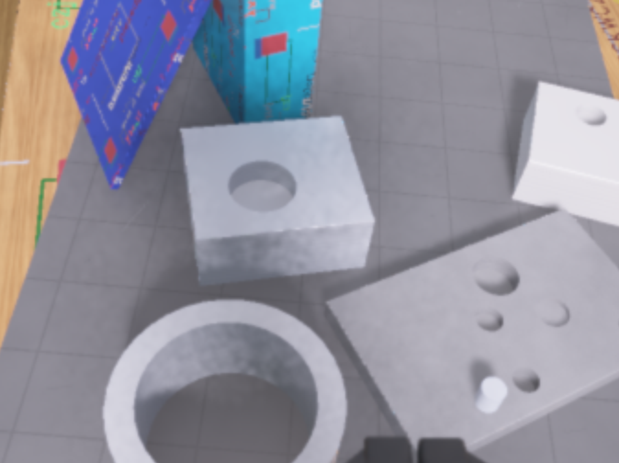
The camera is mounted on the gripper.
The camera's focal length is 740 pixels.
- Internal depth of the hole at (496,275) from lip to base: 0.012 m
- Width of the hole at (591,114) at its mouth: 0.019 m
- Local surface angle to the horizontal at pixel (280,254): 90°
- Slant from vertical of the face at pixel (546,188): 0°
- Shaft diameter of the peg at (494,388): 0.012 m
